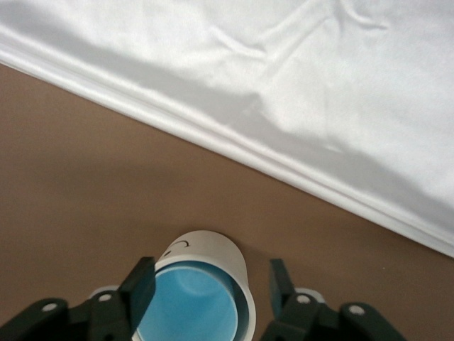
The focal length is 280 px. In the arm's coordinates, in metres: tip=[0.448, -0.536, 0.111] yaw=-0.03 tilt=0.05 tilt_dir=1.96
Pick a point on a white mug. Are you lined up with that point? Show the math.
White mug: at (213, 254)
Spot straight below the gripper: (216, 255)
Offset right in the picture ≈ -0.003 m
Offset up in the picture ≈ 0.000 m
Picture right, in the arm's axes = (cos(yaw), sin(yaw)) = (cos(-0.03), sin(-0.03)) = (1.000, -0.030)
Picture up, in the arm's axes = (-sin(yaw), cos(yaw)) = (0.030, 1.000)
Move = offset right * picture right + offset up * picture up = -0.003 * (1.000, -0.030) + 0.000 * (0.030, 1.000) = (-0.003, 0.000) m
New position = tip + move = (0.448, -0.536) + (-0.003, 0.000) = (0.445, -0.536) m
Distance to move = sqrt((-0.003)^2 + 0.000^2) = 0.003 m
Lined up (within 0.02 m)? 0.003 < 0.02, so yes
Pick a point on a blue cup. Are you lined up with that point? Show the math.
Blue cup: at (190, 307)
Spot straight below the gripper: (216, 255)
Offset right in the picture ≈ -0.022 m
Offset up in the picture ≈ -0.043 m
Picture right, in the arm's axes = (cos(yaw), sin(yaw)) = (cos(-0.03), sin(-0.03)) = (1.000, -0.030)
Picture up, in the arm's axes = (-sin(yaw), cos(yaw)) = (0.030, 1.000)
Move = offset right * picture right + offset up * picture up = -0.022 * (1.000, -0.030) + (-0.043) * (0.030, 1.000) = (-0.023, -0.042) m
New position = tip + move = (0.448, -0.536) + (-0.023, -0.042) = (0.425, -0.578) m
Distance to move = sqrt((-0.023)^2 + (-0.042)^2) = 0.048 m
Lined up (within 0.02 m)? 0.048 >= 0.02, so no
